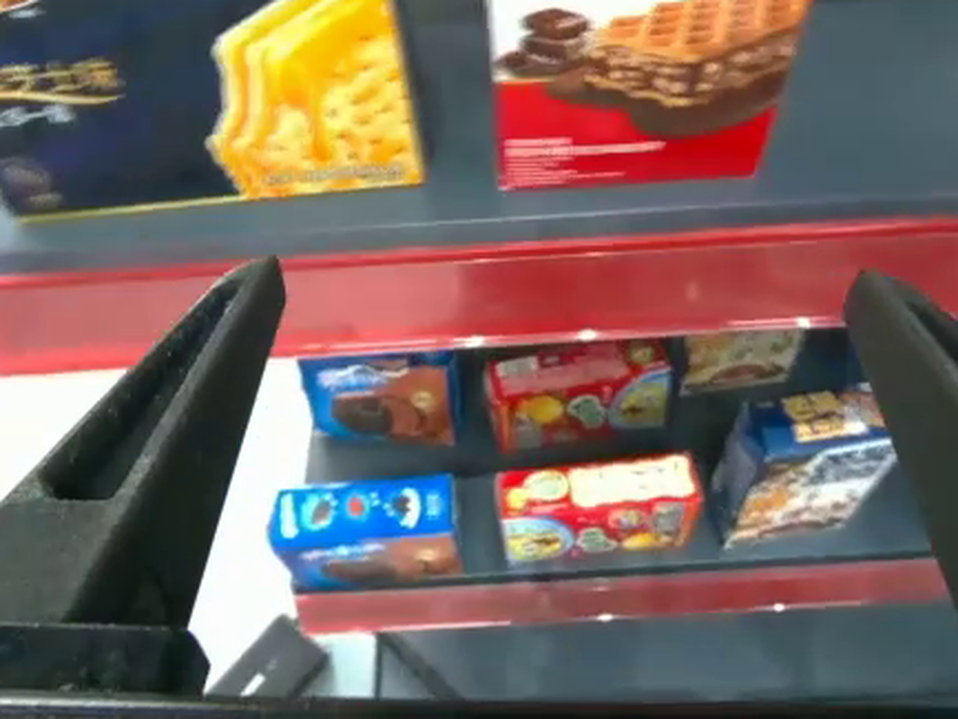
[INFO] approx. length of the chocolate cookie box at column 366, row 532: 13.2 cm.
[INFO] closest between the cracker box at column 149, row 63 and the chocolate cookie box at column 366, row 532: The cracker box.
